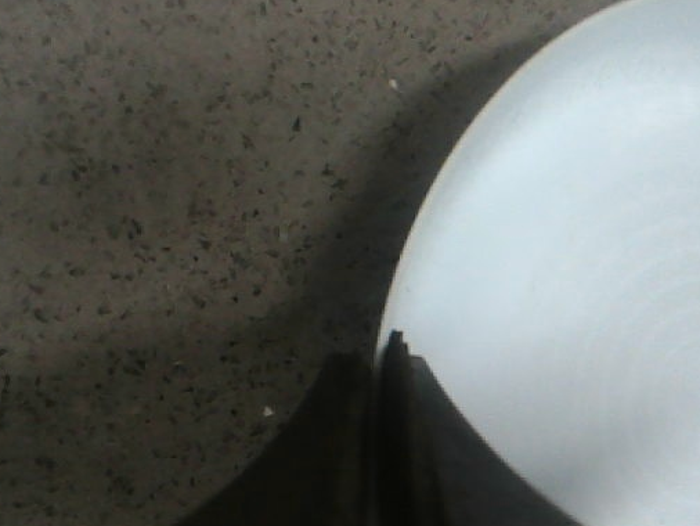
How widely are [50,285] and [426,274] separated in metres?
0.084

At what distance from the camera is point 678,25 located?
0.177 meters

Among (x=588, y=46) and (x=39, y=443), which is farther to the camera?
(x=588, y=46)

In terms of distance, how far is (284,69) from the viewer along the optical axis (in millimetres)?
172

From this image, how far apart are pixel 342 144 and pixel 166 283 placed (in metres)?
0.055

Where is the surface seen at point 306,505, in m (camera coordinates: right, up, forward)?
(-0.005, -0.026, 0.073)

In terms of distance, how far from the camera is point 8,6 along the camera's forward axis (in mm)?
161

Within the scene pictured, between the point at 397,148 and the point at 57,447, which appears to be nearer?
the point at 57,447

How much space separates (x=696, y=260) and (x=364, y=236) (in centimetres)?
9.0

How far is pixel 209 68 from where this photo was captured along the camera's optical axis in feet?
0.552

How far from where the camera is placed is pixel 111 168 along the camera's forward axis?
0.520 ft

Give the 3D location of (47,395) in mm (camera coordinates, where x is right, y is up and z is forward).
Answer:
(-63, -28, 147)

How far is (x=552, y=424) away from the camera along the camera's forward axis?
167 millimetres

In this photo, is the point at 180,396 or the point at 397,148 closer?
the point at 180,396

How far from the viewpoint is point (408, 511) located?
0.281ft

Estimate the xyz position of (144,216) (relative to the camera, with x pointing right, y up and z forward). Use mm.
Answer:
(-47, 11, 158)

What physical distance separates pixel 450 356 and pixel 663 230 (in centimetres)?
6.8

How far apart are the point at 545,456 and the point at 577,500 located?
0.014 metres

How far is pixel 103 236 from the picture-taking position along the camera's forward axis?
0.155 m

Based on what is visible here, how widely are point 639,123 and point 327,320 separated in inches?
3.88

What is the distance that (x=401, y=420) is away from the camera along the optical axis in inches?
4.12
